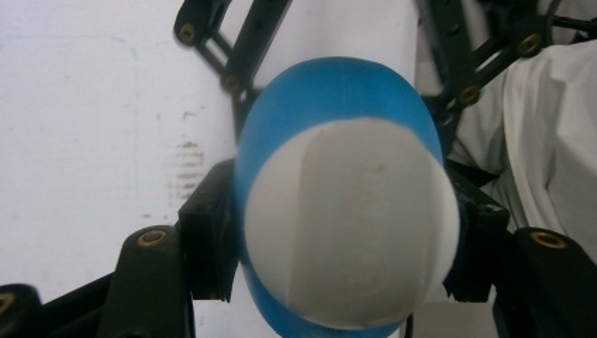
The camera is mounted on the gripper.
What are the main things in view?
A black gripper, a rounded two-coloured object, a pale surface and some whitish fabric

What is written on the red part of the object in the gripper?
It has no red part; it's blue and white

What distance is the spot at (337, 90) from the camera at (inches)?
2.9in

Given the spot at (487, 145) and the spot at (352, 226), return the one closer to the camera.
the spot at (352, 226)

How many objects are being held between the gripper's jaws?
One

